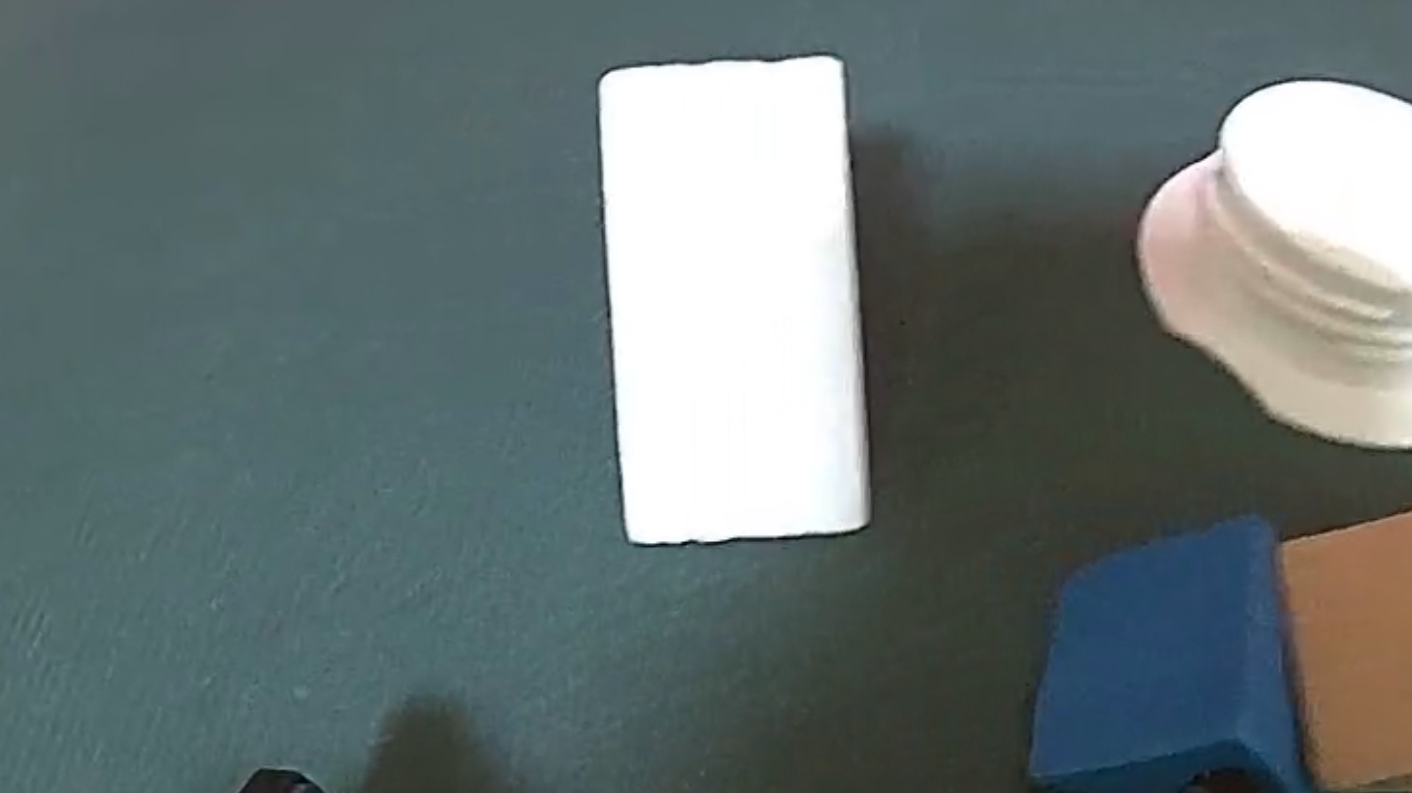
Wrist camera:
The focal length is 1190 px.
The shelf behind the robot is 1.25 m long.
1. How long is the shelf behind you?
1.25 m
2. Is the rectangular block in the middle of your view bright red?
No, it's white.
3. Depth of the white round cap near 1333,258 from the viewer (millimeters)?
Looks like 150 mm.
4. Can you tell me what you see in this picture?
I see a white rectangular block on a dark greenish surface, with a white rounded object and a blue and tan item at the right side.
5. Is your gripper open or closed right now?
It looks open.
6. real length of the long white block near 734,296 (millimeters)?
Roughly 60 mm at its longest.
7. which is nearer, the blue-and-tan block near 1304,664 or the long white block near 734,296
The blue-and-tan block is nearer.
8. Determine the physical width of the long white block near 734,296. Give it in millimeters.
It measures about 31 mm.
